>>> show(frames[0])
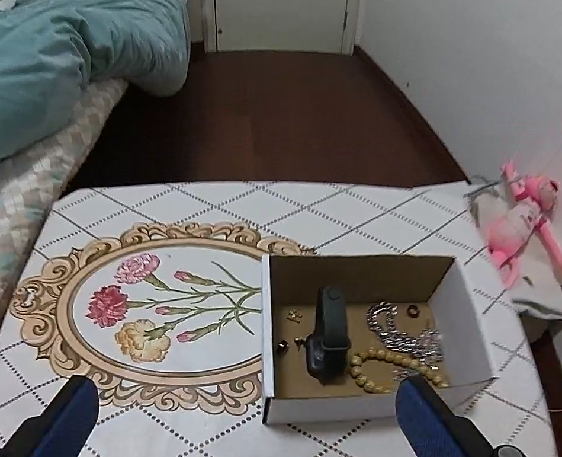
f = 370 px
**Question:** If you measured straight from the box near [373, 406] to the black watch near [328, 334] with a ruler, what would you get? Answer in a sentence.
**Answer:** The actual distance between the box near [373, 406] and the black watch near [328, 334] is close to 6.4 cm.

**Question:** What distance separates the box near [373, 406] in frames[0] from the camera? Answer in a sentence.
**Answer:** The z-distance from the camera to the box near [373, 406] in frames[0] is 23.3 cm.

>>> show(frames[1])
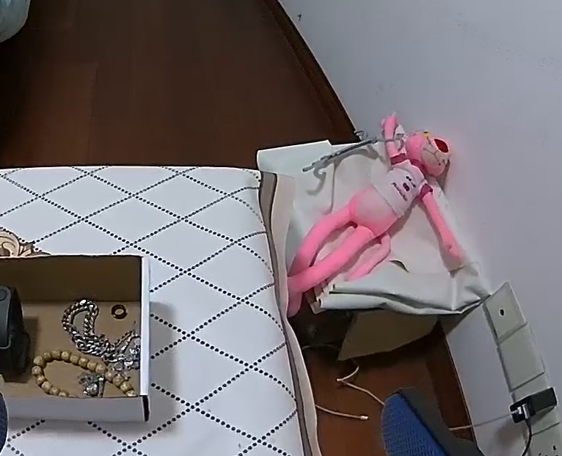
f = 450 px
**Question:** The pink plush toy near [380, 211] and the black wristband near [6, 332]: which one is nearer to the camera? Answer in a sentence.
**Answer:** Looking at the pink plush toy near [380, 211] and the black wristband near [6, 332], the camera sits closer to the black wristband.

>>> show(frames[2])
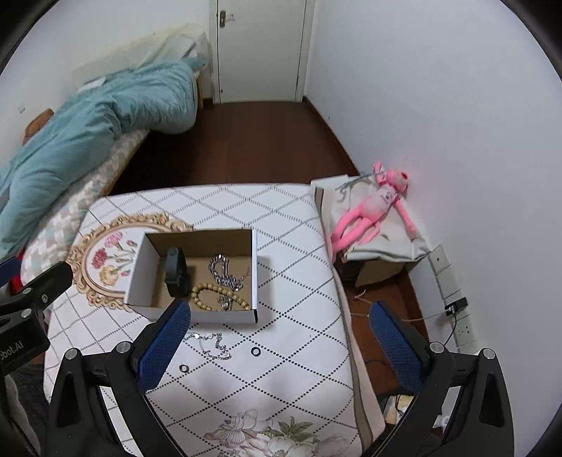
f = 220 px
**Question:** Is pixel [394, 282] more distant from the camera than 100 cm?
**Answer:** no

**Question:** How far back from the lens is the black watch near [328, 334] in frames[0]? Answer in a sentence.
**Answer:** From the lens, the black watch near [328, 334] in frames[0] is about 26.3 cm away.

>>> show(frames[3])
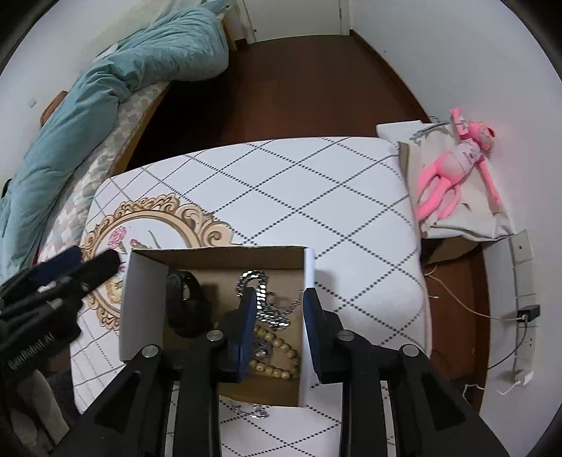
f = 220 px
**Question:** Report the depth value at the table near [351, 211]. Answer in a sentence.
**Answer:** From where the picture was taken, the table near [351, 211] is about 22.9 cm away.

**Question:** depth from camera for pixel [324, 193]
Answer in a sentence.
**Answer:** From where the picture was taken, pixel [324, 193] is about 24.1 cm away.

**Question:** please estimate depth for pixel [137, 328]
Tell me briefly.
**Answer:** The distance from the camera to pixel [137, 328] is 17.4 cm.

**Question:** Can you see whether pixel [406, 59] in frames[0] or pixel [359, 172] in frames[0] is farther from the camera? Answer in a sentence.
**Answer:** Out of pixel [406, 59] in frames[0] and pixel [359, 172] in frames[0], the one further from the camera is pixel [406, 59] in frames[0].

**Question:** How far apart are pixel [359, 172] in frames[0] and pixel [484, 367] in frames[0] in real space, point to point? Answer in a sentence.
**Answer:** Going straight from pixel [359, 172] in frames[0] to pixel [484, 367] in frames[0] covers 104.4 cm.

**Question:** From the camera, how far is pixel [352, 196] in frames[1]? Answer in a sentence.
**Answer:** The z-distance from the camera to pixel [352, 196] in frames[1] is 89.8 cm.

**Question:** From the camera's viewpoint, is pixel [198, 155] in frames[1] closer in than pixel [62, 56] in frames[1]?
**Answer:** yes

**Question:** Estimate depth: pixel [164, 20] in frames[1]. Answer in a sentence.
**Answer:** From where the picture was taken, pixel [164, 20] in frames[1] is about 163.3 cm away.

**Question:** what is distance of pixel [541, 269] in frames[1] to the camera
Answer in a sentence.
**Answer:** The estimated depth of pixel [541, 269] in frames[1] from the camera is 63.5 cm.

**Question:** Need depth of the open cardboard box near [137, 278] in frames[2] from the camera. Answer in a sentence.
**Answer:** The depth of the open cardboard box near [137, 278] in frames[2] is 25.5 cm.

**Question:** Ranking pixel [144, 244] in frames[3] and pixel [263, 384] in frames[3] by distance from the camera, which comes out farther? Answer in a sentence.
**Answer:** Of the pair pixel [144, 244] in frames[3] and pixel [263, 384] in frames[3], the one farther out is pixel [144, 244] in frames[3].

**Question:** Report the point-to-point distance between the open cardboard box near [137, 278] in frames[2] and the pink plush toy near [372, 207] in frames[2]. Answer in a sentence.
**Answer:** In the real scene, the open cardboard box near [137, 278] in frames[2] and the pink plush toy near [372, 207] in frames[2] are separated by 73.9 cm, point to point.

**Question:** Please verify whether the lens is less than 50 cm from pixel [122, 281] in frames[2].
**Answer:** yes

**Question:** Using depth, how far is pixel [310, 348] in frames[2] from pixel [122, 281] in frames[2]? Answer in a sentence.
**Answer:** In the real scene, pixel [310, 348] in frames[2] and pixel [122, 281] in frames[2] are separated by 33.1 cm, point to point.

